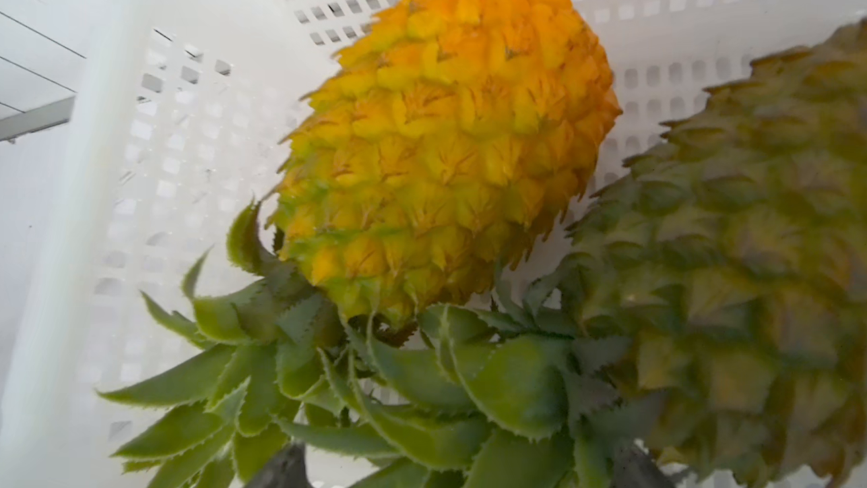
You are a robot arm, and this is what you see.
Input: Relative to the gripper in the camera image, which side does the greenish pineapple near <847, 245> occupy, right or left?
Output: right
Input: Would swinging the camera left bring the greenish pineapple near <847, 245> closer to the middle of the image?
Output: no
